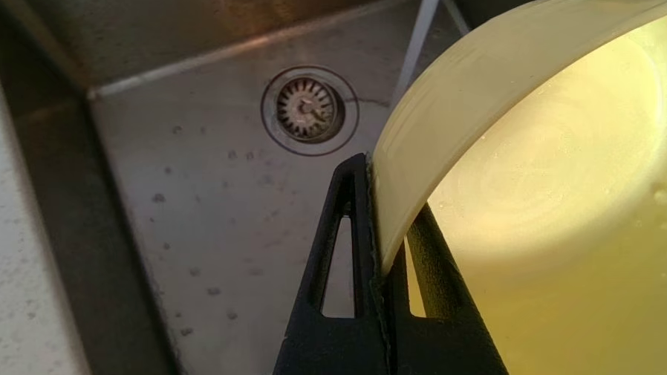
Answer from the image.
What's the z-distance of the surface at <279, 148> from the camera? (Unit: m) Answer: That's 0.551 meters.
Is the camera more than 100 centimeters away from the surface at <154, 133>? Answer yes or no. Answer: No.
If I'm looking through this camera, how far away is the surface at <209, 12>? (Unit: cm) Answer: I'd say 50.0 centimeters.
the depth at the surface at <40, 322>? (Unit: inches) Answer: Roughly 11.1 inches.
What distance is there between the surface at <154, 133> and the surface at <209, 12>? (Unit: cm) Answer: 14.3 centimeters
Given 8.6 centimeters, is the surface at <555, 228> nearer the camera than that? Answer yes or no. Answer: No.
